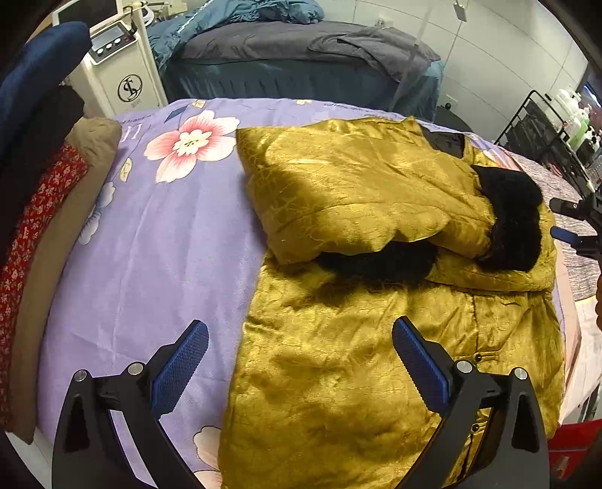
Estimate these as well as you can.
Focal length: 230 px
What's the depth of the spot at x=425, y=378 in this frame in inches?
2.8 in
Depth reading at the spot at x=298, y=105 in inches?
14.4 in
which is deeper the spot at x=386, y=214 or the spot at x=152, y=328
the spot at x=152, y=328
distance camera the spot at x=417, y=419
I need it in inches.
6.2 in
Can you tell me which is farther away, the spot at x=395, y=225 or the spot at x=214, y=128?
the spot at x=214, y=128
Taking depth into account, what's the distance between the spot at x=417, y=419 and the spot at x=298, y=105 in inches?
19.6 in
